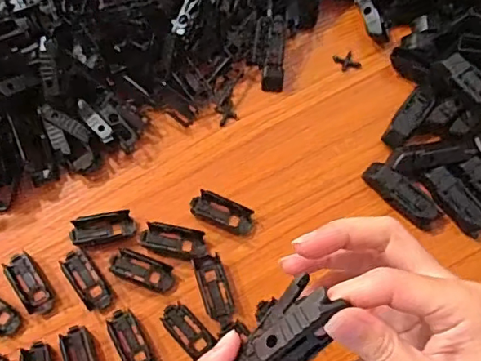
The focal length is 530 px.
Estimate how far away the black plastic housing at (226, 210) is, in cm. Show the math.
Edge pixels: (192, 199), (254, 227)
Real span ~ 5.3 cm
Apparent span = sqrt((254 - 192)**2 + (227 - 199)**2) = 68 px
Depth = focal length * real span / apparent span = 530 * 5.3 / 68 = 41.3 cm
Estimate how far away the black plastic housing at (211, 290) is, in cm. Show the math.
Edge pixels: (204, 255), (226, 326)
Real span ~ 5.6 cm
Apparent span = sqrt((226 - 204)**2 + (326 - 255)**2) = 74 px
Depth = focal length * real span / apparent span = 530 * 5.6 / 74 = 40.1 cm
